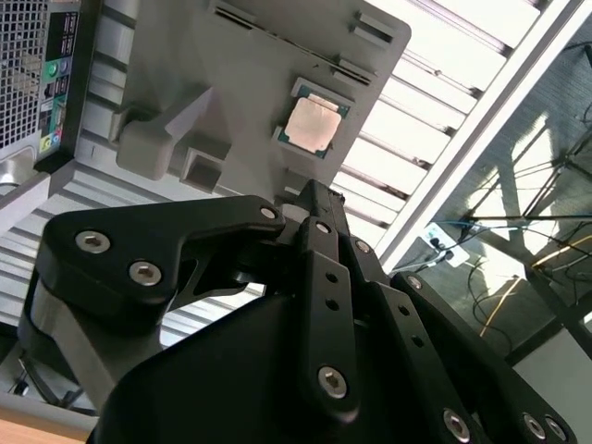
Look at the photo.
How much distance separates the camera from the tray at 240,66?
323mm
How much distance separates the camera from the cpu at 312,124?
332mm
How much distance separates the camera from point 221,69?
325mm
